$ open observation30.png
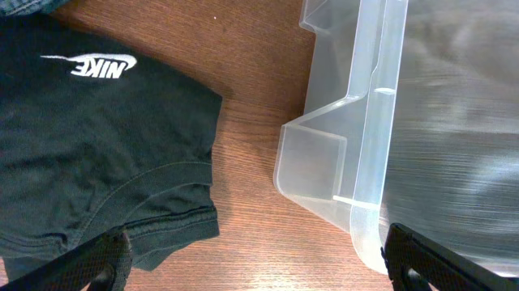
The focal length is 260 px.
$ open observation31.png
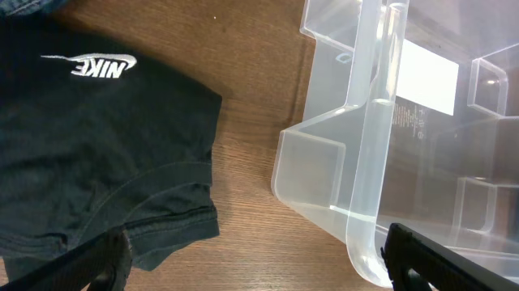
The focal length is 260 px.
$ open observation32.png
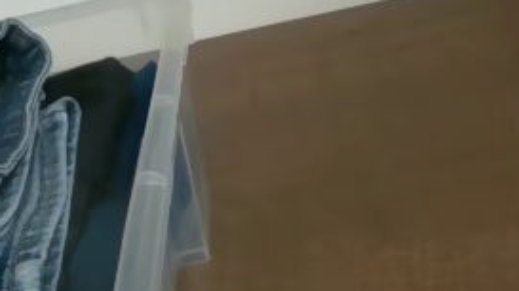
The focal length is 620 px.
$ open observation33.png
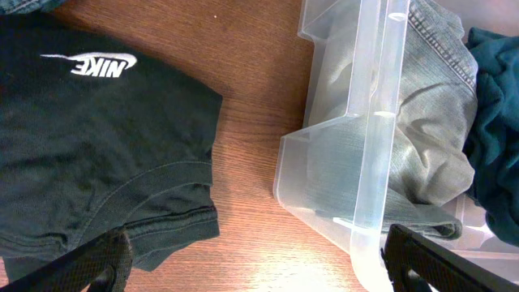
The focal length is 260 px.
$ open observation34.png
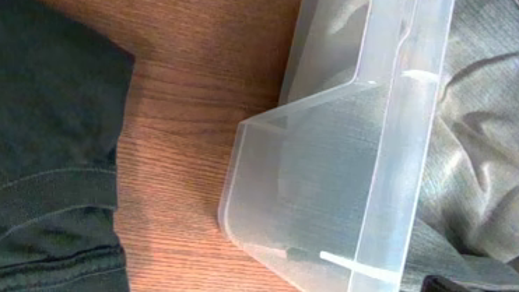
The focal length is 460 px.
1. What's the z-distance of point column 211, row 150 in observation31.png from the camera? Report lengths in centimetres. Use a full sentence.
Seen from the camera, point column 211, row 150 in observation31.png lies at a depth of 21.8 centimetres.
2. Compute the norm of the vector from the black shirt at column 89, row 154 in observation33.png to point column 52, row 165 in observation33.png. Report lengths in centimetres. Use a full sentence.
A string stretched from the black shirt at column 89, row 154 in observation33.png to point column 52, row 165 in observation33.png would measure 2.1 centimetres.
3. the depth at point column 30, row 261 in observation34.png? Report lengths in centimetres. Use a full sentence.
The distance between the lens and point column 30, row 261 in observation34.png is 17.9 centimetres.
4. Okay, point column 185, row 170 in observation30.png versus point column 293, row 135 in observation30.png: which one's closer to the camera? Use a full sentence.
Measured from the camera, the closer of point column 185, row 170 in observation30.png and point column 293, row 135 in observation30.png is point column 185, row 170 in observation30.png.
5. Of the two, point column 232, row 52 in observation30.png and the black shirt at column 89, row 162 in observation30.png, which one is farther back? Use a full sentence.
Between point column 232, row 52 in observation30.png and the black shirt at column 89, row 162 in observation30.png, the one lying at greater depth is point column 232, row 52 in observation30.png.
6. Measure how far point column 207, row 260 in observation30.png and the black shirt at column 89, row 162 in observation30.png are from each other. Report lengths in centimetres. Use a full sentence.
The distance from point column 207, row 260 in observation30.png to the black shirt at column 89, row 162 in observation30.png is 12.6 centimetres.
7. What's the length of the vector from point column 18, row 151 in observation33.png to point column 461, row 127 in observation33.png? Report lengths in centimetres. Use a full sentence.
In the real scene, point column 18, row 151 in observation33.png and point column 461, row 127 in observation33.png are separated by 37.1 centimetres, point to point.
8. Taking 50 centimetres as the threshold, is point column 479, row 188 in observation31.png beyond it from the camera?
no
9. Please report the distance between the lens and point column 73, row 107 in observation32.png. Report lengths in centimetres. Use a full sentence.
By my estimate, point column 73, row 107 in observation32.png is 30.0 centimetres from the camera.
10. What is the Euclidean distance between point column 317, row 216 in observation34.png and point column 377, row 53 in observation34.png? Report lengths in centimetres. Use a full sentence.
In the real scene, point column 317, row 216 in observation34.png and point column 377, row 53 in observation34.png are separated by 6.2 centimetres, point to point.
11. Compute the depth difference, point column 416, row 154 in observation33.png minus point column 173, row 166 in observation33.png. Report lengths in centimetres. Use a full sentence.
The front-to-back separation from point column 173, row 166 in observation33.png back to point column 416, row 154 in observation33.png is 3.7 centimetres.
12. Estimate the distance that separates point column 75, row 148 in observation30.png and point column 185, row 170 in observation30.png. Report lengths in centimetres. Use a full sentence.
From point column 75, row 148 in observation30.png to point column 185, row 170 in observation30.png it is 7.0 centimetres.
